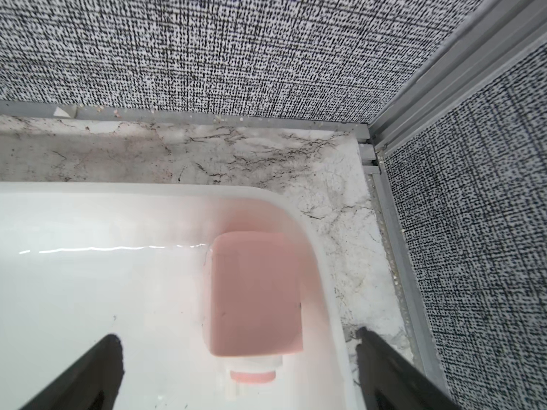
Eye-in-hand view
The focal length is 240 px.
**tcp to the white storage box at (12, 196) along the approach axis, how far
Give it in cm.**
6.0 centimeters

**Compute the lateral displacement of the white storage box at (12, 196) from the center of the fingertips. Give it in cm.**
left 12.6 centimeters

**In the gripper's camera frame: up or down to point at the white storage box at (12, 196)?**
up

